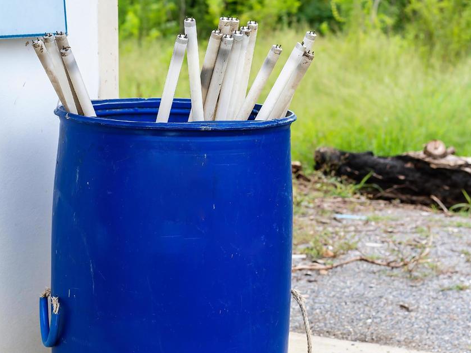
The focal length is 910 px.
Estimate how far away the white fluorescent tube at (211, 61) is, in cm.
257.0
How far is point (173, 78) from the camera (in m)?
2.523
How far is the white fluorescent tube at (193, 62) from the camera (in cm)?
247.9
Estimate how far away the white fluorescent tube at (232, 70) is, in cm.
255.9
